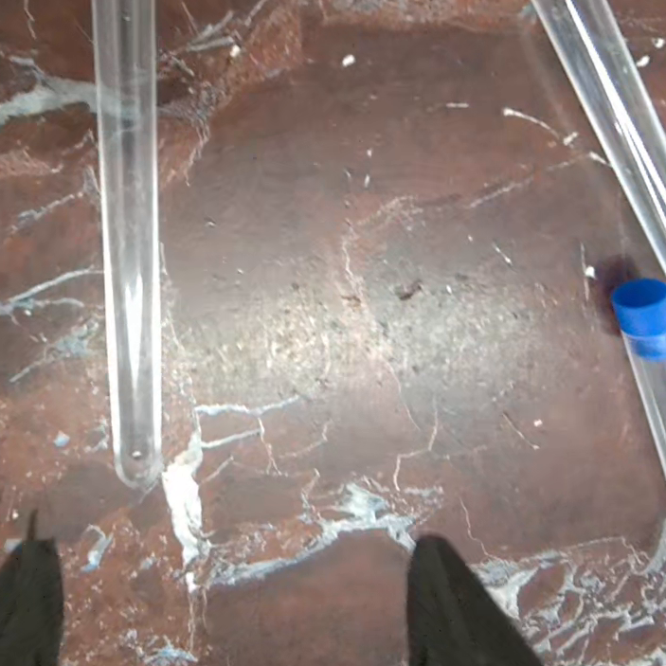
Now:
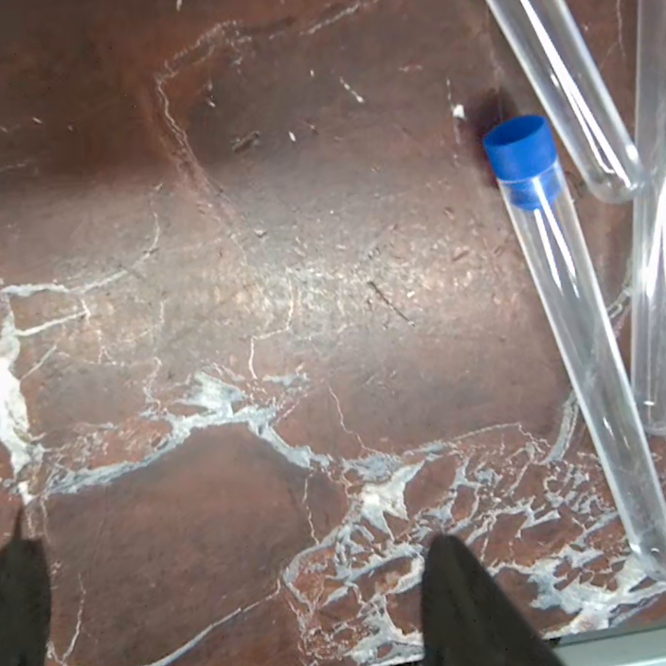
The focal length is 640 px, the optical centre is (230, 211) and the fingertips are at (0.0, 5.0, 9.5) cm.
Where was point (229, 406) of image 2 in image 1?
[373, 514]
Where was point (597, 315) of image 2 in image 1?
out of view
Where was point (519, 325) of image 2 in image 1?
[630, 453]
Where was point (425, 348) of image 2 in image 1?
[546, 469]
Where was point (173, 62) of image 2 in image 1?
[357, 227]
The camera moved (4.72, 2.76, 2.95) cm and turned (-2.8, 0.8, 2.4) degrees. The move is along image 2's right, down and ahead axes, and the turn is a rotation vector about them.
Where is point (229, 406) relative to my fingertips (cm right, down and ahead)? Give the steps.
In image 1: (373, 514)
Lens distortion: small
Corrected for the turn = (373, 514) rotated by (2.8, -0.8, -2.4) degrees = (372, 470)
Shift in x = 372 − 229 = 143 px
Pixels from centre = 372 − 230 = 142 px
Depth = (focal length × move right − pixels from centre × move ahead) ÷ shift = (640 × 4.72 − 142 × 2.95) ÷ 143 = (3020.8 − 418.9) ÷ 143 = 2601.9 ÷ 143 = 18.2 cm
Right of the camera ≈ 0.0 cm
Down from the camera ≈ 5.2 cm
Offset = (right, down, depth) − fingertips = (0.0, 5.2, 18.2) − (0.0, 5.0, 9.5) = (0.0, 0.2, 8.7) cm
Between the fingers? no
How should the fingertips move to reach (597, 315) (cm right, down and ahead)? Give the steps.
In image 1: out of view, so can't triangulate
Depth by eye ≈ 18.4 cm
Right of the camera ≈ 10.6 cm
Down from the camera ≈ 2.8 cm
Offset = (right, down, depth) − fingertips = (10.6, 2.8, 18.4) − (0.0, 5.0, 9.5) = (10.6, -2.2, 8.9) cm
Between the fingers? no
